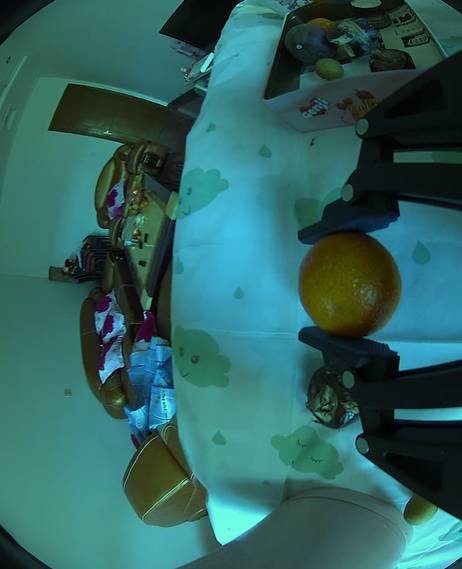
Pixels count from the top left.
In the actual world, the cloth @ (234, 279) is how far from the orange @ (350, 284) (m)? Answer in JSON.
{"answer_m": 0.102}

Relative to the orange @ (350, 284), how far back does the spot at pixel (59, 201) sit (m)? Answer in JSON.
{"answer_m": 2.853}

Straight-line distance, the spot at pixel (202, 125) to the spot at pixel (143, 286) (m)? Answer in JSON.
{"answer_m": 1.427}

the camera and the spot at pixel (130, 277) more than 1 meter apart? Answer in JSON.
{"answer": true}

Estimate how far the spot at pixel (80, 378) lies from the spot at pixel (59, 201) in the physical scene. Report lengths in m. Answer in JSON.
{"answer_m": 2.868}

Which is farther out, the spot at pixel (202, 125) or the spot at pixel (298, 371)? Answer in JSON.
{"answer": "spot at pixel (202, 125)"}

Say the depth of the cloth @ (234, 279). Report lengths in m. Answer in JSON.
{"answer_m": 0.168}

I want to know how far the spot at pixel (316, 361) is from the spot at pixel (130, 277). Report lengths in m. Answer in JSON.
{"answer_m": 2.728}

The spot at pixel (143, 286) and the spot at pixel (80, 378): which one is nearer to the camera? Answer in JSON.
{"answer": "spot at pixel (143, 286)"}

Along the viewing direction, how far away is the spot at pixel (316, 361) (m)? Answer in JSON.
{"answer_m": 0.147}

